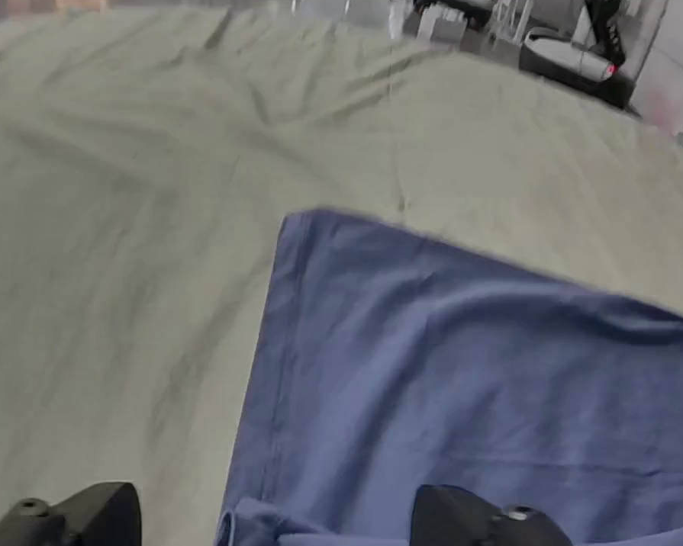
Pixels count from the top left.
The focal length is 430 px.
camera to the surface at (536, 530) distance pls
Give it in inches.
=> 2.9
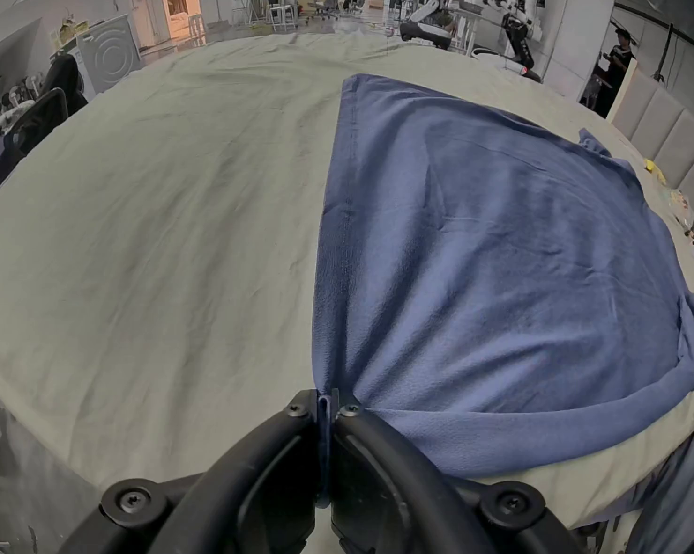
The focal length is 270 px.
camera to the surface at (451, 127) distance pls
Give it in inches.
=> 11.3
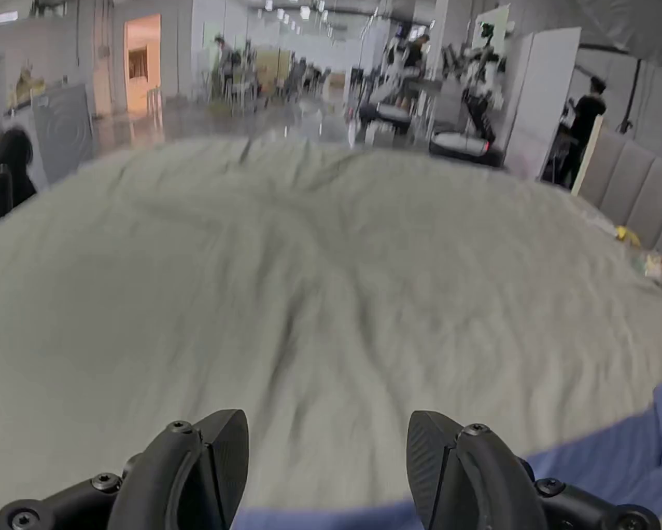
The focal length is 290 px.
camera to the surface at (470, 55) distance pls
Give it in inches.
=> 81.6
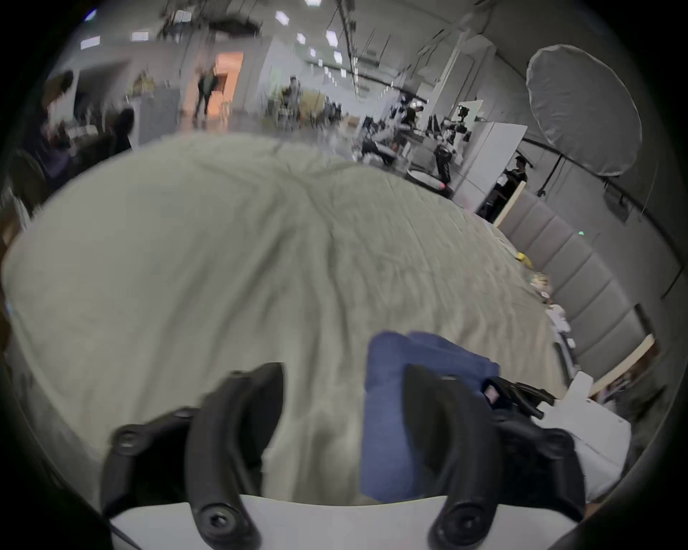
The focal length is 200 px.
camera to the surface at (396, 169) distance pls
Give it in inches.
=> 139.2
